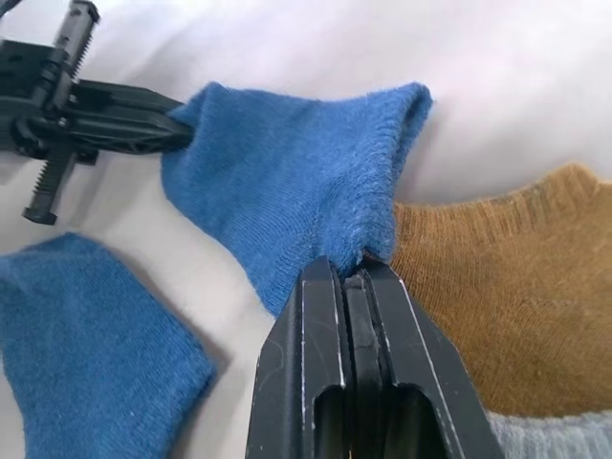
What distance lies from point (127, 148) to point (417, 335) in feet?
0.620

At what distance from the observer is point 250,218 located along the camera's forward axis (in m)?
0.150

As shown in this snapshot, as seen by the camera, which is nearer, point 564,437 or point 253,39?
point 564,437

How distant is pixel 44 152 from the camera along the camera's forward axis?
0.667 feet

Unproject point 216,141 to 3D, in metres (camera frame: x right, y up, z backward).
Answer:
(-0.038, 0.040, -0.169)

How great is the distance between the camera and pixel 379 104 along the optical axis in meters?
0.130

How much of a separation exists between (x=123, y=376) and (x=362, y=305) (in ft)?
0.388

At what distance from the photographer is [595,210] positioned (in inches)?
4.59

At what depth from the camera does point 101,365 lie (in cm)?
15.3

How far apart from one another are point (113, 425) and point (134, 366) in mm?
21

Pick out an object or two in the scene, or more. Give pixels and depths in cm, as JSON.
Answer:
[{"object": "mustard-brown sock", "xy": [507, 297], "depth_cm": 10.8}]

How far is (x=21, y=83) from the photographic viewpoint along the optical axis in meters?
0.178

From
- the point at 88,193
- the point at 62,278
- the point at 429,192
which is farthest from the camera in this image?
the point at 88,193

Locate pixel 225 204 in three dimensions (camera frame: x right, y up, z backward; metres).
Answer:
(-0.032, 0.011, -0.160)

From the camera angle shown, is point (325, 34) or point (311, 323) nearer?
point (311, 323)

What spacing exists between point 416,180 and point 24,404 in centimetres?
18.6

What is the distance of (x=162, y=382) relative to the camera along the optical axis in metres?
0.139

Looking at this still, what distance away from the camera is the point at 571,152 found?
131 mm
